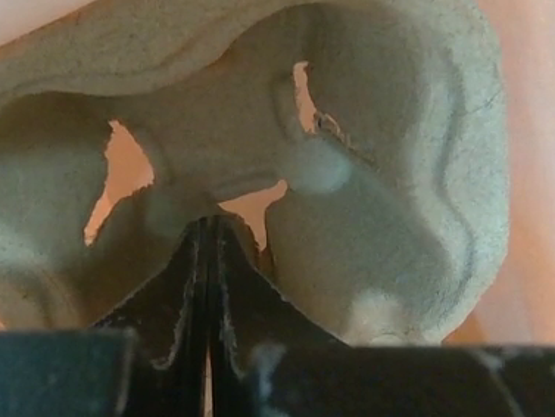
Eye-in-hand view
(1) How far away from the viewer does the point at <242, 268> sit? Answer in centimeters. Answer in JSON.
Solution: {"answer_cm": 10.5}
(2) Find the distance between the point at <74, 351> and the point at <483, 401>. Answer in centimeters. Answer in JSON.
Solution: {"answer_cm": 2.3}
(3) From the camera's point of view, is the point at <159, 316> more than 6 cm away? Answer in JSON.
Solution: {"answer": true}
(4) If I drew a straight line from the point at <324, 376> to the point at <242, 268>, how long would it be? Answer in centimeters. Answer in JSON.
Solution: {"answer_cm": 7.2}
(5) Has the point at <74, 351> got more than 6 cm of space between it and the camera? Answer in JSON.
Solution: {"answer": false}
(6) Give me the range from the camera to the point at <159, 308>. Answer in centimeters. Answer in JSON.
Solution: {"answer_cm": 8.6}
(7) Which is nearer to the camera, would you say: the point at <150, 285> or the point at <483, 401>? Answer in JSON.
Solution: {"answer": "point at <483, 401>"}
